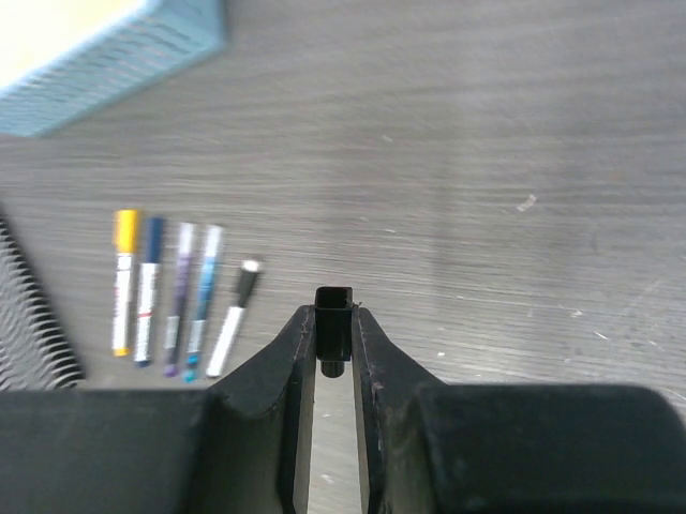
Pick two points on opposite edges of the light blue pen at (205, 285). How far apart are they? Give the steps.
Real size ≈ 14.0 cm
Edge pixels: (189, 381), (216, 226)
Size in pixels = √((216 − 189)² + (381 − 226)²) = 157 px
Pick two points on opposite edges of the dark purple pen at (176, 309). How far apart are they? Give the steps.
Real size ≈ 14.0 cm
Edge pixels: (168, 376), (188, 223)
Size in pixels = √((188 − 168)² + (376 − 223)²) = 154 px
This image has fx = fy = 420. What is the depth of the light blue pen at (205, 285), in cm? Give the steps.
Depth = focal length × real size ÷ size in pixels = 420 × 14.0 ÷ 157 = 37.5 cm
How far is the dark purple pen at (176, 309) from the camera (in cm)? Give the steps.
Depth = focal length × real size ÷ size in pixels = 420 × 14.0 ÷ 154 = 38.2 cm
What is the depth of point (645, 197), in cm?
23.3
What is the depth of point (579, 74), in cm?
24.4
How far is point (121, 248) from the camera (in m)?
0.388
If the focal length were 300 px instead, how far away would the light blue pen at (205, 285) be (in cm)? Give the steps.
Depth = focal length × real size ÷ size in pixels = 300 × 14.0 ÷ 157 = 26.8 cm
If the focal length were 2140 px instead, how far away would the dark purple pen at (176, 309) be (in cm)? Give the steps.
Depth = focal length × real size ÷ size in pixels = 2140 × 14.0 ÷ 154 = 194.5 cm
